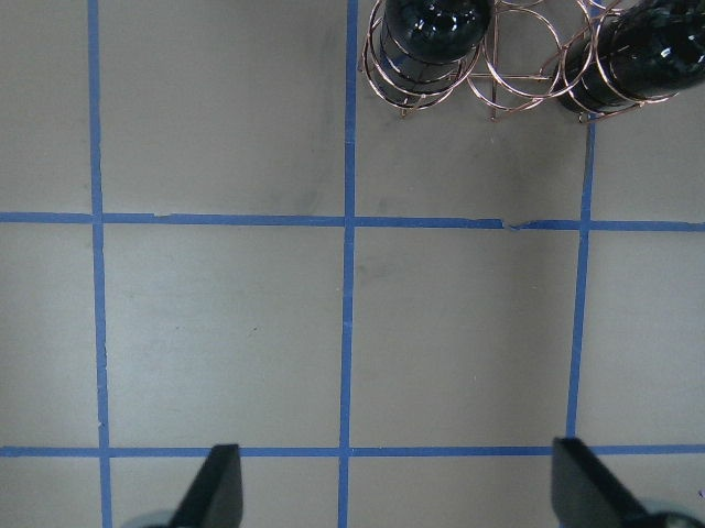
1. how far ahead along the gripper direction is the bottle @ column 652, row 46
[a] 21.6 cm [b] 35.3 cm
[a]
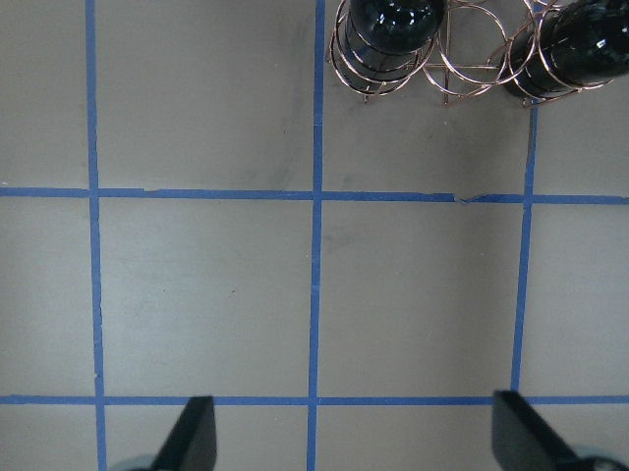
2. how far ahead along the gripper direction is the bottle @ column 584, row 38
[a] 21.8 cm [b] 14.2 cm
[a]
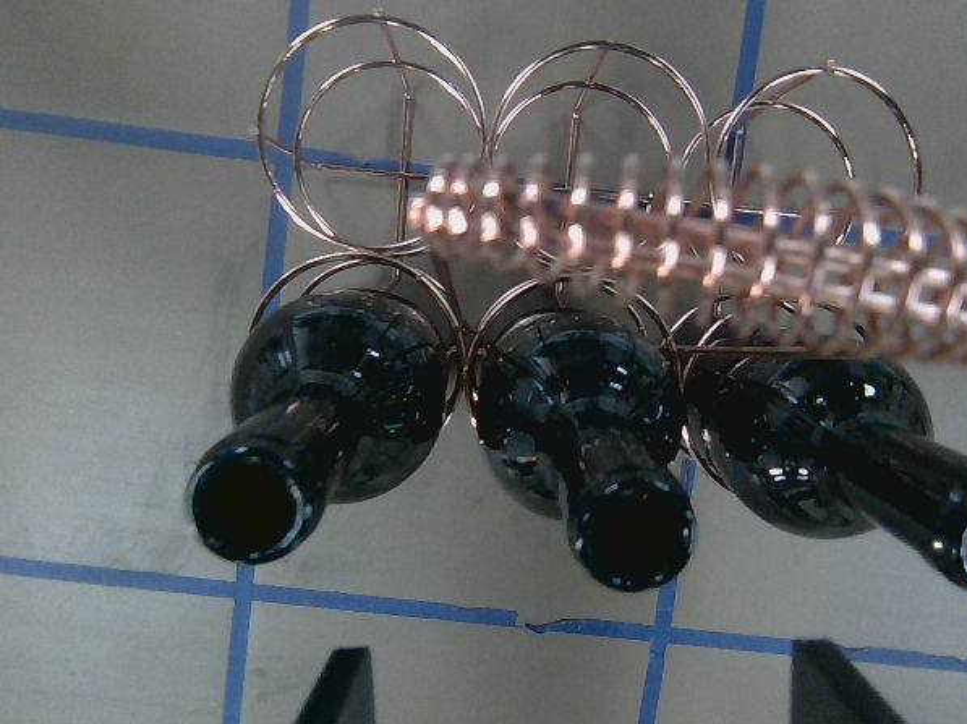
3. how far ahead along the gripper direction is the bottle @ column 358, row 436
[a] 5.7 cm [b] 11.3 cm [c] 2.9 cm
[a]
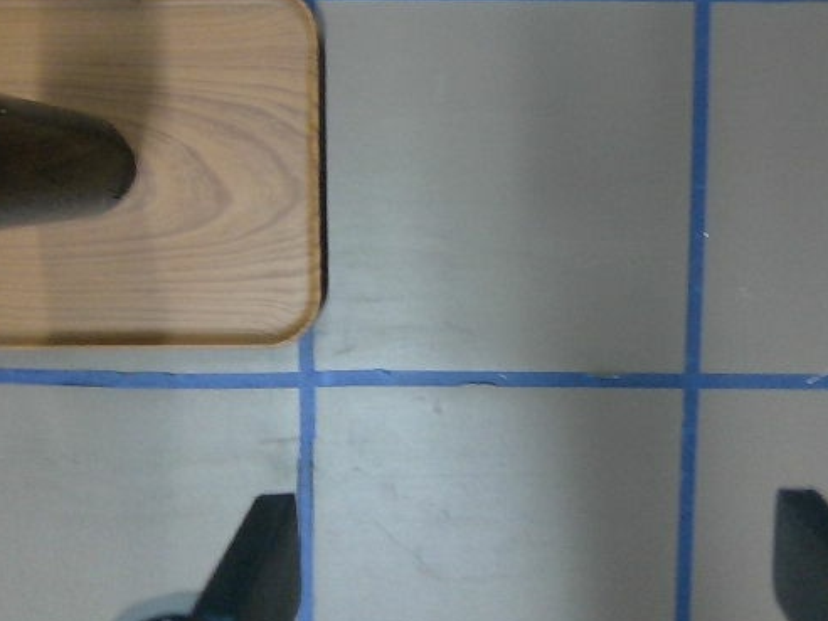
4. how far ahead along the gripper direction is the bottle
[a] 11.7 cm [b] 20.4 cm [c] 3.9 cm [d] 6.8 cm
[b]
